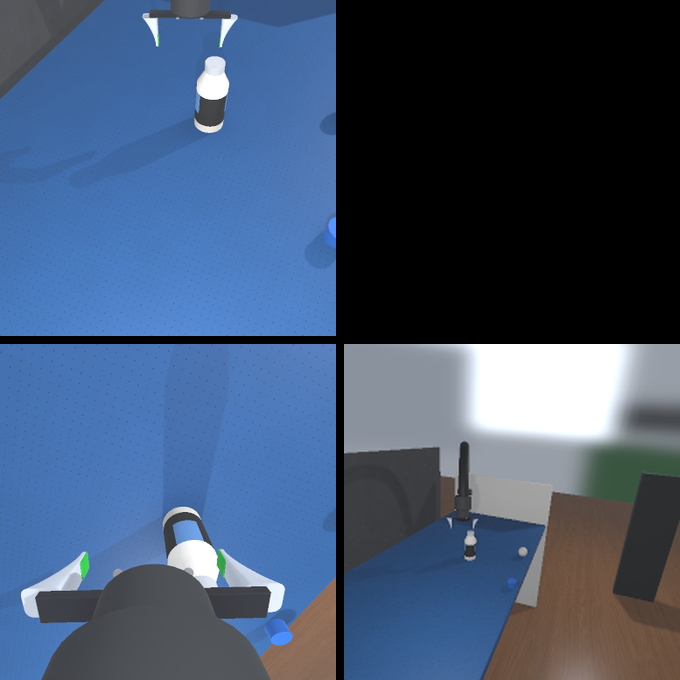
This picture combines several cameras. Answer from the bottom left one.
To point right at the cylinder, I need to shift 206 mm right and 218 mm down.
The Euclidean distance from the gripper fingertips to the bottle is 57 mm.
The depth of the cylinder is 365 mm.
